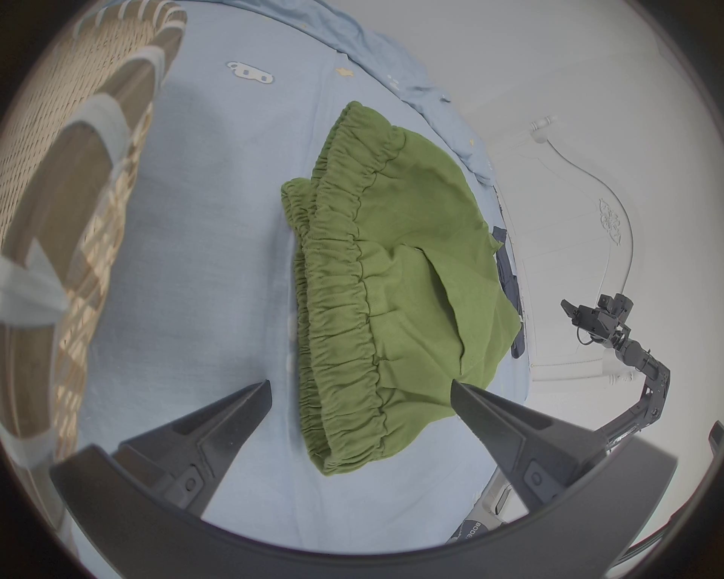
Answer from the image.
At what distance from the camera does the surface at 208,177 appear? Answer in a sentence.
The surface at 208,177 sits 0.083 m from the camera.
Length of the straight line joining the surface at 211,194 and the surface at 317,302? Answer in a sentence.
Going straight from the surface at 211,194 to the surface at 317,302 covers 0.086 m.
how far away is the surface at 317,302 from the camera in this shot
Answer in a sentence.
The camera sees the surface at 317,302 at a depth of 0.085 m.
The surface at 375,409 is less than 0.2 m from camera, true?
Yep
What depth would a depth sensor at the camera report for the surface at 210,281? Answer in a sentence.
From the lens, the surface at 210,281 is about 0.080 m away.
